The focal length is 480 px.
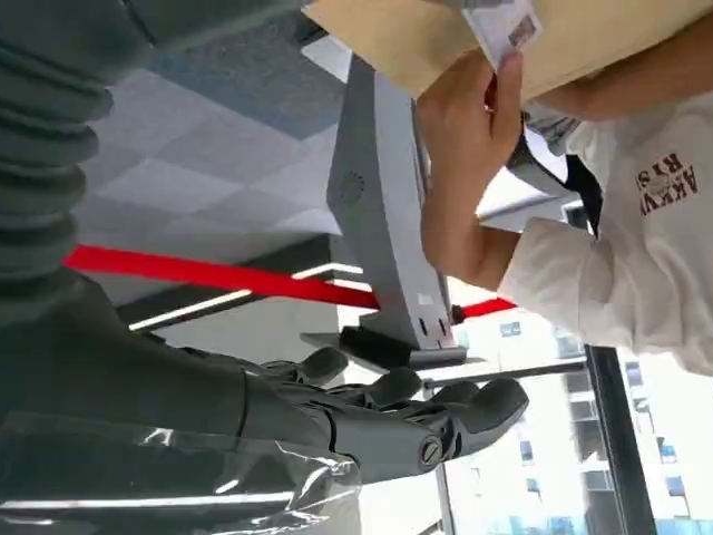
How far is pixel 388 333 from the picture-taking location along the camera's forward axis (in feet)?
3.619

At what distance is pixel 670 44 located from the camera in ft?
1.498

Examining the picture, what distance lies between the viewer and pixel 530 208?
253.0cm

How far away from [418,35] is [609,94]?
24.8 cm

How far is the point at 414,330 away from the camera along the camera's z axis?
106.0 cm

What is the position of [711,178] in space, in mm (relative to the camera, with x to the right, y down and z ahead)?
(413, -103, 522)

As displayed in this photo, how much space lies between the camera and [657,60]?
0.468 meters

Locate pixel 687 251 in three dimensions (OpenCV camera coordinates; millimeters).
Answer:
(398, -19, 542)

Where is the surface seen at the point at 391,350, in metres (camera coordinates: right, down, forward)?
(0.080, 0.184, 1.062)

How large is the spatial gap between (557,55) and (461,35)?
118mm

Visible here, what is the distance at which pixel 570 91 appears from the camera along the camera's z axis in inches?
21.05

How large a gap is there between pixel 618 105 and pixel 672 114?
0.365ft

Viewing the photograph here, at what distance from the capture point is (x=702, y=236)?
0.529 meters

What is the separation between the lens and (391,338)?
1.092 m

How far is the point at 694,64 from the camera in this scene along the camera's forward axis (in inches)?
17.58
